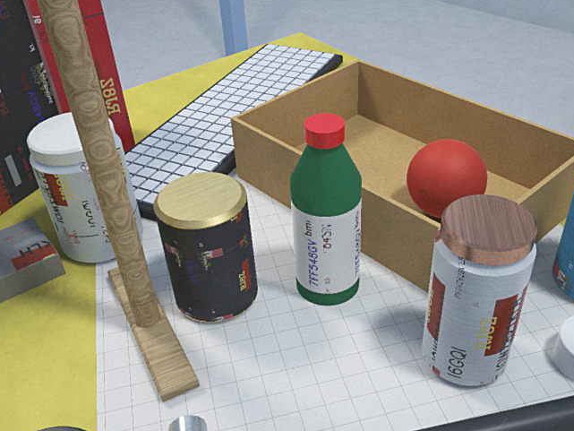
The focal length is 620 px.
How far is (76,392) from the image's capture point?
1.578 ft

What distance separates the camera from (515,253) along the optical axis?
1.257 feet

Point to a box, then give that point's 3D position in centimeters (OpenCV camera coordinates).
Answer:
(5,263), at (-25.7, 4.4, 56.9)

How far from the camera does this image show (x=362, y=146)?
741mm

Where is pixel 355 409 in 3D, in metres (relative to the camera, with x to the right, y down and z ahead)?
(0.050, 0.142, 0.453)

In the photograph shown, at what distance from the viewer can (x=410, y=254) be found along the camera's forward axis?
0.54 meters

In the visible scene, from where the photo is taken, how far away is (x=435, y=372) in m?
0.47

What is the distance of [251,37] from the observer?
277.3 cm

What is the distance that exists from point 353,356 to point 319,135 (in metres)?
0.18

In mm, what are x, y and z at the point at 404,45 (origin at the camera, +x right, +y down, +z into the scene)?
(491, -711, 2610)

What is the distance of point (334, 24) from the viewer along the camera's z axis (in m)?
2.84

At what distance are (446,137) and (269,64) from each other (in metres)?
0.32

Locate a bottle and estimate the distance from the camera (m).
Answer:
(326,214), 0.478 m

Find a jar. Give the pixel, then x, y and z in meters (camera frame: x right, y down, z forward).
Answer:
[477,288], at (0.123, 0.047, 0.398)

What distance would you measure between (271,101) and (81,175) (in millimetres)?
239

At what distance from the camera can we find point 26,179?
69.4 cm
